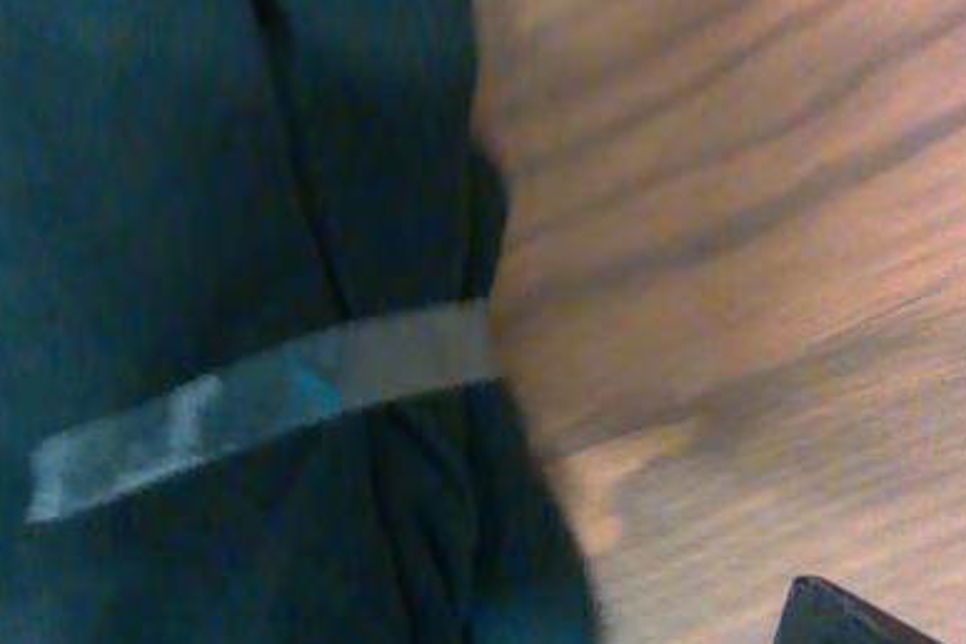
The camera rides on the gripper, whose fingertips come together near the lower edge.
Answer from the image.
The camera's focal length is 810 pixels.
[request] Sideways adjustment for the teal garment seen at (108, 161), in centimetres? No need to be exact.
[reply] 5 centimetres to the left
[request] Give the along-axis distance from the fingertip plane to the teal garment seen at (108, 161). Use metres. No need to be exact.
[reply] roughly 0.09 metres
